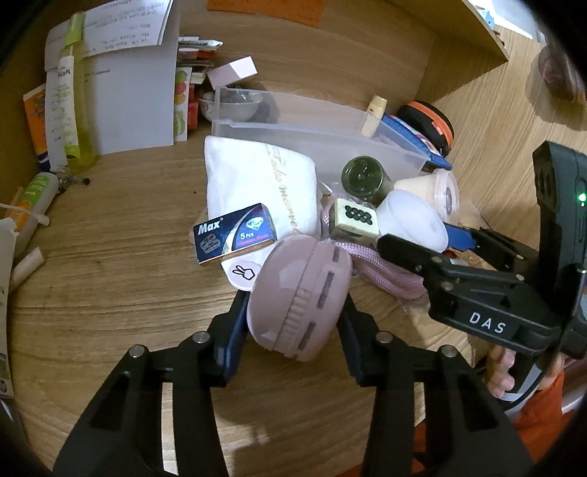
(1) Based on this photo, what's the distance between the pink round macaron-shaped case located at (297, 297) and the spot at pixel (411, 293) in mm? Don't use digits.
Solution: One hundred twenty-two millimetres
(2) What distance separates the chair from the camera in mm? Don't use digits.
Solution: No chair visible
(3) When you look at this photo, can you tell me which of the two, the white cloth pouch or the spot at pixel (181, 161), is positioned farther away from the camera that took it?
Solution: The spot at pixel (181, 161)
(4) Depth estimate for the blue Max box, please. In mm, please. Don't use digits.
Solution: One hundred thirty millimetres
